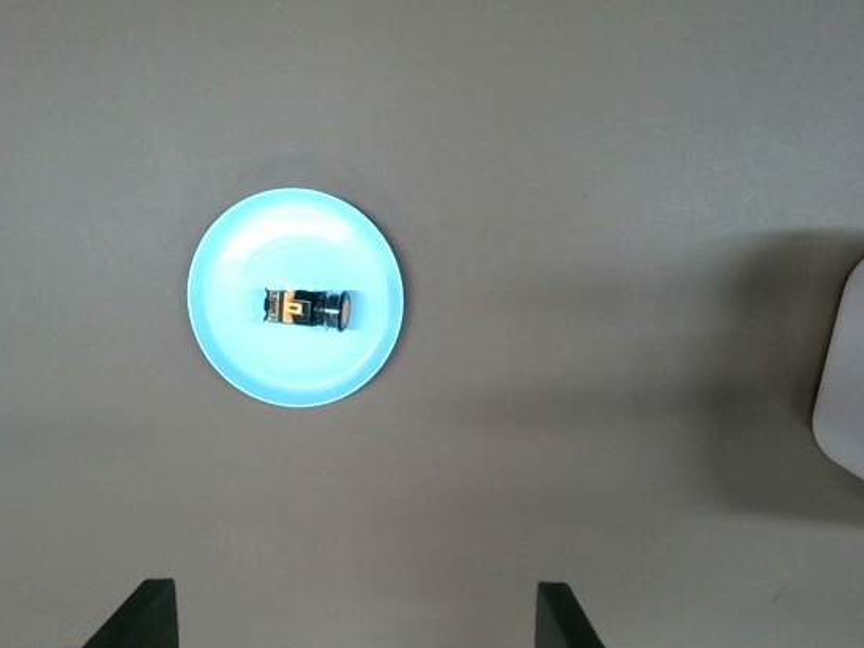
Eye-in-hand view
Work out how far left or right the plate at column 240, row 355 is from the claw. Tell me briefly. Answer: Close to 12.8cm left.
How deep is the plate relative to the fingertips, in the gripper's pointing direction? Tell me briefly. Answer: Approximately 38.8cm.
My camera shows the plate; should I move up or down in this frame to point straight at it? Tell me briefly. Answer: In the picture, up.
